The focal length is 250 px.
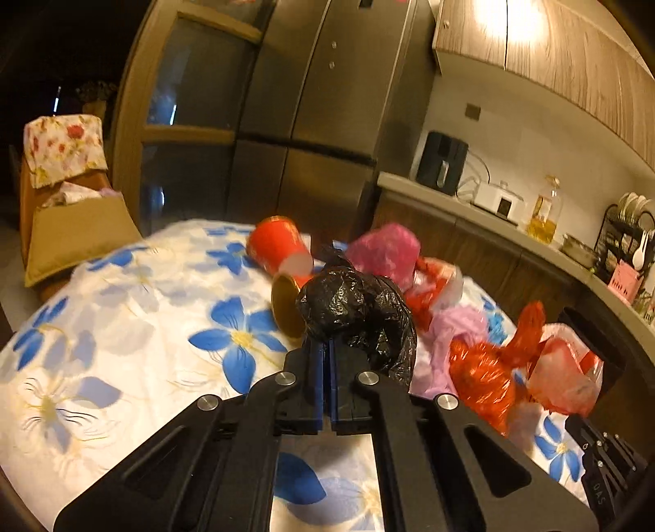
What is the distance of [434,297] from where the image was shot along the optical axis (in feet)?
0.93

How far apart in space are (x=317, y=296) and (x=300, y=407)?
0.05 m

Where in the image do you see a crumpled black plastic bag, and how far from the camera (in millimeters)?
(360, 315), 115 millimeters

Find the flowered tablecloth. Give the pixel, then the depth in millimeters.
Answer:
(123, 327), 166 millimeters

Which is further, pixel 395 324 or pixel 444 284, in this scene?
pixel 444 284

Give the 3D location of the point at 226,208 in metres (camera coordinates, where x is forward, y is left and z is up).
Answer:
(1.232, 0.522, 0.313)

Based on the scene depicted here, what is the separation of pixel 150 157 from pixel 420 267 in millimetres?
1094

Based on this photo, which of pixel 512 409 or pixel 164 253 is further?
pixel 164 253

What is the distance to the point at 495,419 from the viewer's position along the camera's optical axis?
0.14 metres

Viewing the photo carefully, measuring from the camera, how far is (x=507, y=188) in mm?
957

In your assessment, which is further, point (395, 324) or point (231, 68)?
point (231, 68)

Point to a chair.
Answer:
[62, 152]

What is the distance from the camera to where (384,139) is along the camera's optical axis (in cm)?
84.0

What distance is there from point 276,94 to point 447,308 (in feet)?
3.56

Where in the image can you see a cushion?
[78, 233]

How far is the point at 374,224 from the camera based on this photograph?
1019mm

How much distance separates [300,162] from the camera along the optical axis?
37.33 inches

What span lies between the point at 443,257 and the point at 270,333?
85.7 centimetres

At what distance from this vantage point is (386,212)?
97.9cm

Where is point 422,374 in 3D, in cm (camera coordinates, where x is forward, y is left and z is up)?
(17.6, -7.6, -8.4)

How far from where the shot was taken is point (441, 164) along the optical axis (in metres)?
1.04
